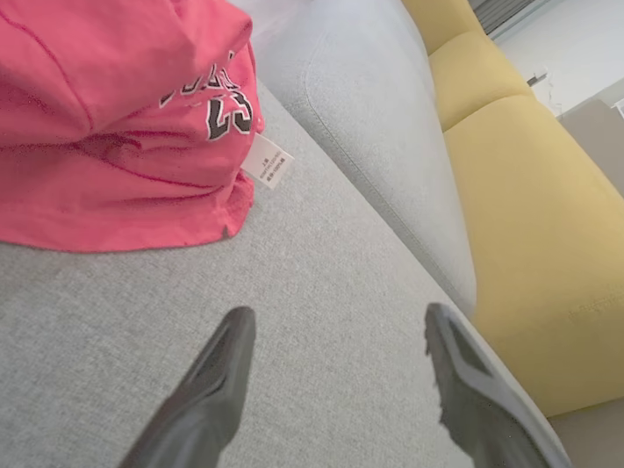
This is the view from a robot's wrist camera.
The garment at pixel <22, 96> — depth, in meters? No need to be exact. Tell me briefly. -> From the viewpoint of this photo, the garment at pixel <22, 96> is 0.14 meters away.
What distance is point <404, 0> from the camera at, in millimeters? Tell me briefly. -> In this image, the depth of point <404, 0> is roughly 2536 millimeters.
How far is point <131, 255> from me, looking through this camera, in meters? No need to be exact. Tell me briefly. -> Seen from the camera, point <131, 255> lies at a depth of 0.20 meters.
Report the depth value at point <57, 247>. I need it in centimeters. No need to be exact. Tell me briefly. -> Looking through the camera, point <57, 247> is about 17 centimeters away.
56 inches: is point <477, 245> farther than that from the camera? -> no
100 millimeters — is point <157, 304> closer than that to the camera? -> no
